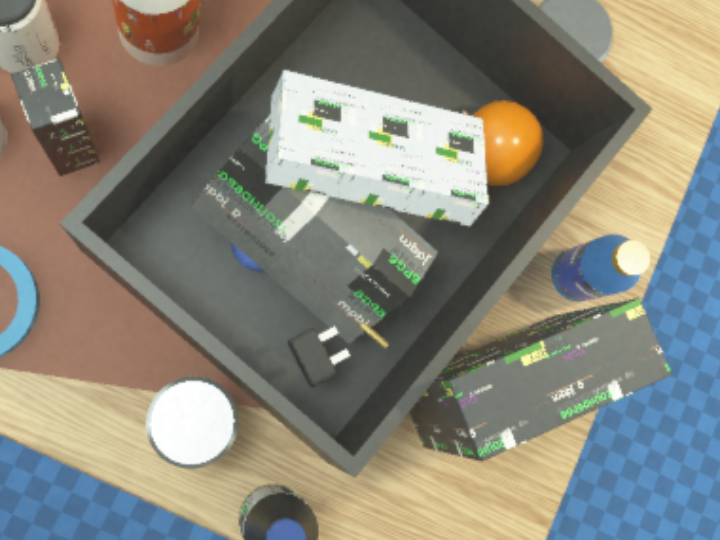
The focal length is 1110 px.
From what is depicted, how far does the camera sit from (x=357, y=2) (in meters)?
1.084

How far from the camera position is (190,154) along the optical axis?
1.044 metres

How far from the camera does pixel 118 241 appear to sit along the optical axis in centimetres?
102.6

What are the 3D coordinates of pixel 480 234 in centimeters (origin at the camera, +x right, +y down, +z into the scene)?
(11.8, -3.5, 107.7)

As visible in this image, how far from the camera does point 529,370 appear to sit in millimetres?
849

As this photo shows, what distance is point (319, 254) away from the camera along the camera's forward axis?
36.30 inches

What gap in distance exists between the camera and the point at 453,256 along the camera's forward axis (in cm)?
107.1

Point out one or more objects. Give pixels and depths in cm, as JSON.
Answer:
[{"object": "can", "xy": [192, 423], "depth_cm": 91.4}, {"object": "charger", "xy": [315, 355], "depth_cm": 95.6}, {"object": "box", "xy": [315, 241], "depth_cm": 91.4}]

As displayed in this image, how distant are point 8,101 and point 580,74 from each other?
523 mm

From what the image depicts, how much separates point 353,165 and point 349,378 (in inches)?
9.90

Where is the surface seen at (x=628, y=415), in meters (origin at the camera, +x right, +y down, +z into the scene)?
(0.426, 0.231, 1.758)

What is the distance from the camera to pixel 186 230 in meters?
1.036

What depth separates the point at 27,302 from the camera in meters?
0.988
